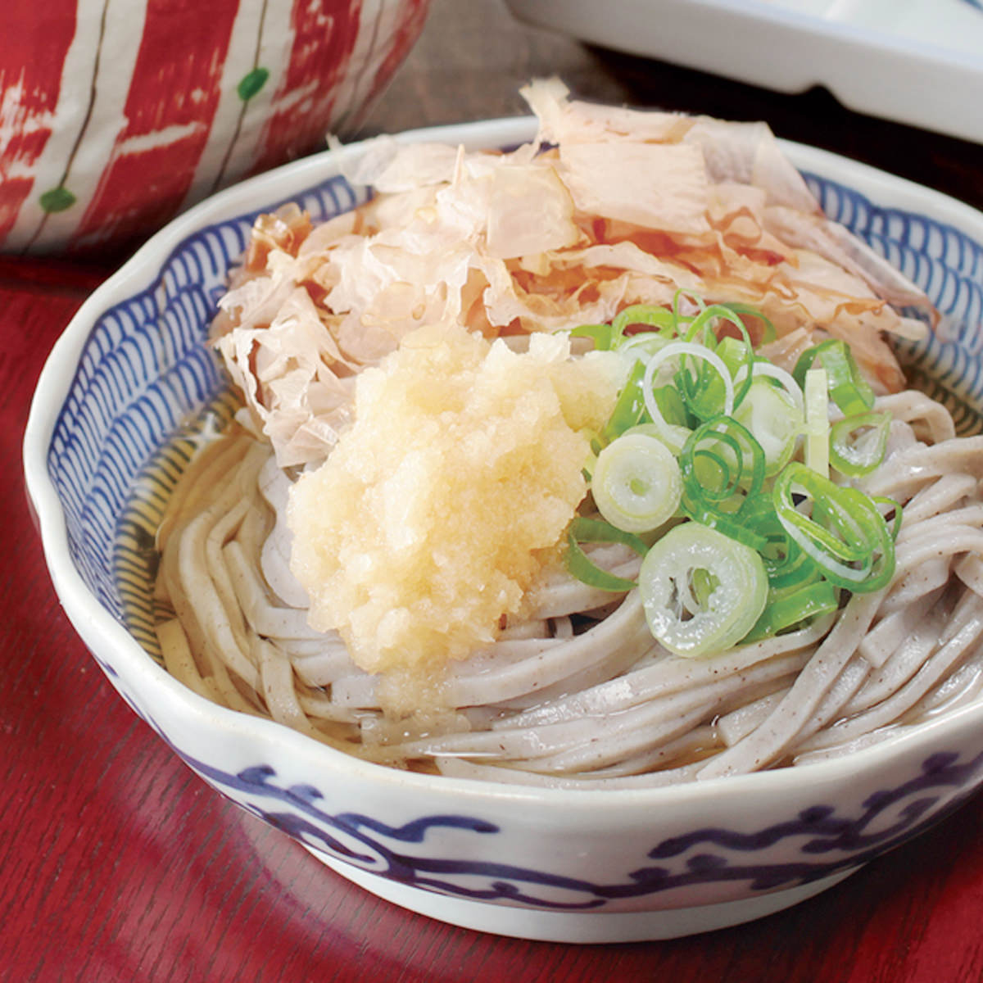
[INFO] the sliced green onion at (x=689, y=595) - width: 1.8 centimeters
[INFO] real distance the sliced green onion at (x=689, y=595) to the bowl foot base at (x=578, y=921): 4.9 centimeters
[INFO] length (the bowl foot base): 7.4 centimeters
